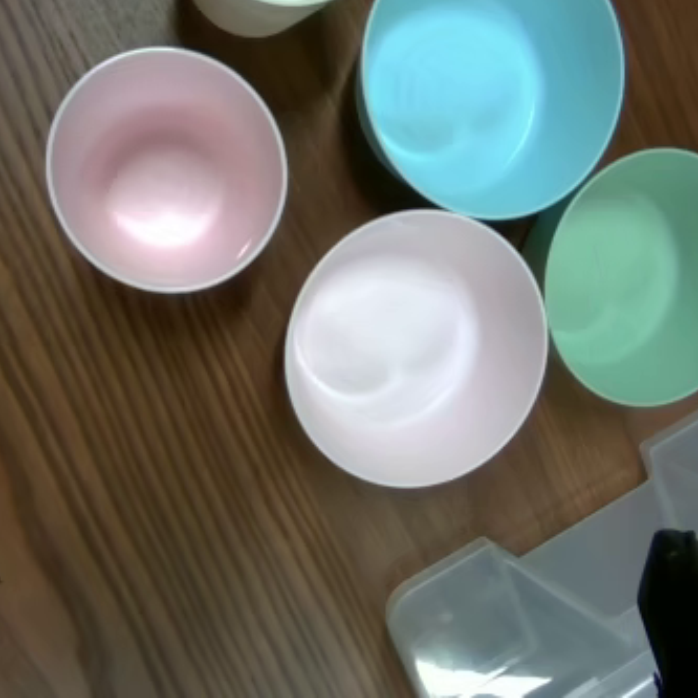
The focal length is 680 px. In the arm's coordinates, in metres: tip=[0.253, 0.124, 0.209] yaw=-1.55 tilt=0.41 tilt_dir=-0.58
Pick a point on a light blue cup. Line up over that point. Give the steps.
Light blue cup: at (493, 66)
Going straight down, the gripper lands at: (200, 337)
Gap right in the image ≈ 0.139 m
Gap up in the image ≈ 0.128 m
Image right, in the arm's axes = (cos(yaw), sin(yaw)) = (cos(-1.55), sin(-1.55)) = (0.021, -1.000)
Image up, in the arm's axes = (-sin(yaw), cos(yaw)) = (1.000, 0.021)
Move = gap right × image right + gap up × image up = 0.139 × (0.021, -1.000) + 0.128 × (1.000, 0.021) = (0.131, -0.136) m
Goal = tip + move = (0.253, 0.124) + (0.131, -0.136) = (0.384, -0.012) m
Length of the move = √(0.131² + (-0.136)²) = 0.189 m
Already lined up (within 0.02 m)? 0.189 ≥ 0.02, so no
